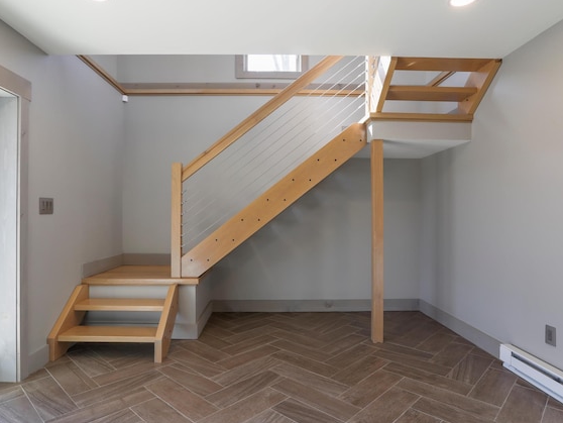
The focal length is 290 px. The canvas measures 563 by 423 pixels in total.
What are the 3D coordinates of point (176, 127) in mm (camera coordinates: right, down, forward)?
(-1302, -1029, 3567)

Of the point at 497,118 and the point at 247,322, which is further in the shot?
the point at 247,322

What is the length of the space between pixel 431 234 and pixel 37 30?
3.98 m

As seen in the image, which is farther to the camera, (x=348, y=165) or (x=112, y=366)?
(x=348, y=165)

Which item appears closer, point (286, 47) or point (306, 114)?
point (286, 47)

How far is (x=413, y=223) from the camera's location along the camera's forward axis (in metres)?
3.72

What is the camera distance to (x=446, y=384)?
6.58 ft

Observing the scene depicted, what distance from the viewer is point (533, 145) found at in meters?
2.18

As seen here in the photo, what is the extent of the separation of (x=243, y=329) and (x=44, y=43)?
2.89 meters

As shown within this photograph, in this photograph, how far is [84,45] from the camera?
2118 mm

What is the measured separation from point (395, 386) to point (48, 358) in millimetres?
2575

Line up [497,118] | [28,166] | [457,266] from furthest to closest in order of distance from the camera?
[457,266], [497,118], [28,166]

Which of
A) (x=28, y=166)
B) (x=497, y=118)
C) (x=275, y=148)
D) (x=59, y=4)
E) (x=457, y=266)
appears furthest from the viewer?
(x=275, y=148)

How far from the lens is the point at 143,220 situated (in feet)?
11.6

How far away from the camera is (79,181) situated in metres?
2.65

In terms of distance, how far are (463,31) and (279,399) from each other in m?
2.69

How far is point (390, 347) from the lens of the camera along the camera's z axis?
101 inches

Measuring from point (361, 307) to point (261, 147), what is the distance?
2.30 meters

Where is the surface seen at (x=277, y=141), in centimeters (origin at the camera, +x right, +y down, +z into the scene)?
(-5, -85, 357)

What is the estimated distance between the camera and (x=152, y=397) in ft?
5.87

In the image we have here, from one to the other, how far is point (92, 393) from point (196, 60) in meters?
3.54

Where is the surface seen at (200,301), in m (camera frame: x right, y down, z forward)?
(-0.80, 0.89, 2.84)

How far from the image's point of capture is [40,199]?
7.06 feet
